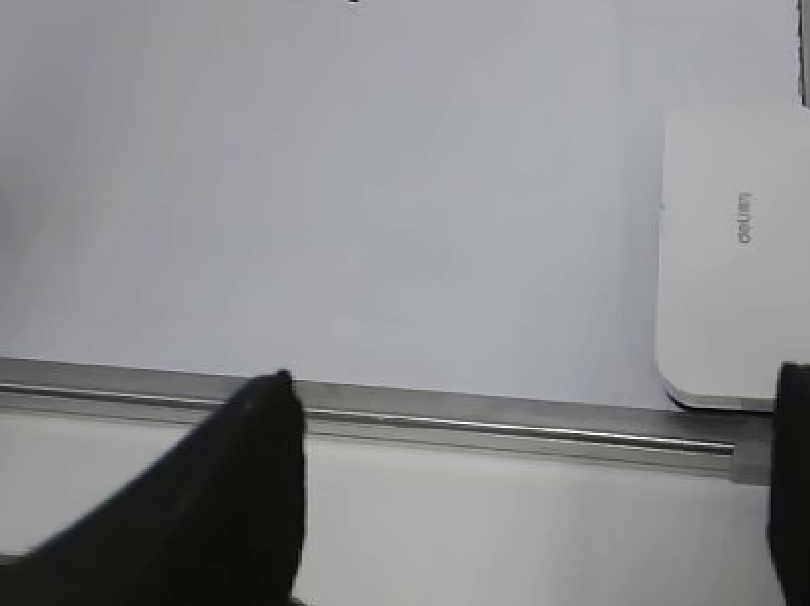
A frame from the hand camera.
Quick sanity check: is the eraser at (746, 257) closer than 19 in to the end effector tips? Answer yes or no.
yes
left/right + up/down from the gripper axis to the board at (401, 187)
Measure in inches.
left by 2.1, then down by 3.4
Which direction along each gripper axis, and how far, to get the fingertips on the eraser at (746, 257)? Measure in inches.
right by 3.2, then down by 3.1, then forward by 8.3
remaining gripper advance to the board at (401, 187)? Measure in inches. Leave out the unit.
11.7
